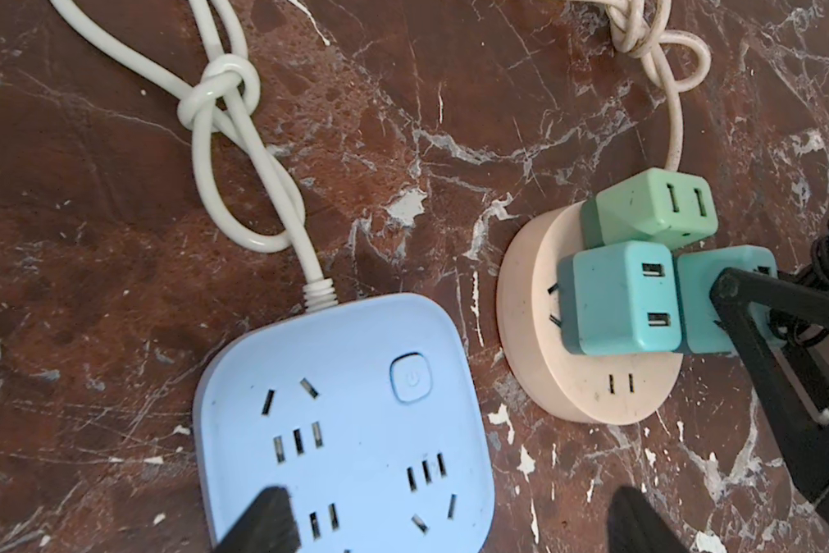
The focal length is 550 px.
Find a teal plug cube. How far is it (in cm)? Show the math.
Position in the image: (618, 281)
Edge pixels: (560, 304), (676, 294)
Apparent size = sqrt((676 - 560)^2 + (304 - 294)^2) = 116 px
Physical size ≈ 4.9 cm
Distance = focal length * physical size / apparent size = 550 * 4.9 / 116 = 23.2 cm
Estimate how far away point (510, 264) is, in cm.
26.4
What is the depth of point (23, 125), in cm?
18.8
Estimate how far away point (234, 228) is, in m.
0.202
